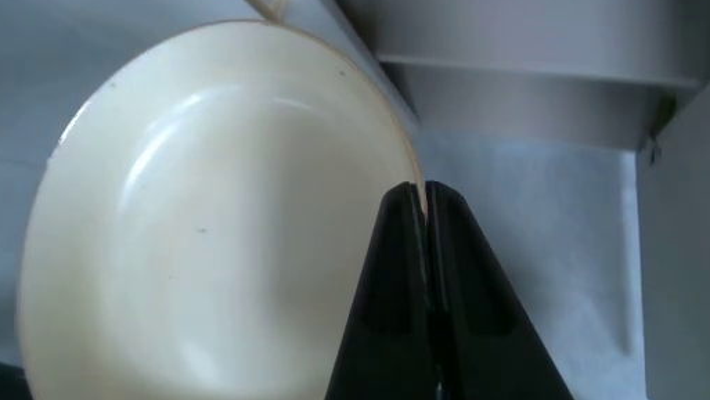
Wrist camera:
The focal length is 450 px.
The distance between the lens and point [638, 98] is 26.6 inches.
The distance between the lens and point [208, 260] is 6.8 inches.
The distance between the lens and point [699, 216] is 15.6 inches.
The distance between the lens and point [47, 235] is 6.4 inches.
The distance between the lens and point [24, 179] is 25.6 inches.
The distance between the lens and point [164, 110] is 6.9 inches.
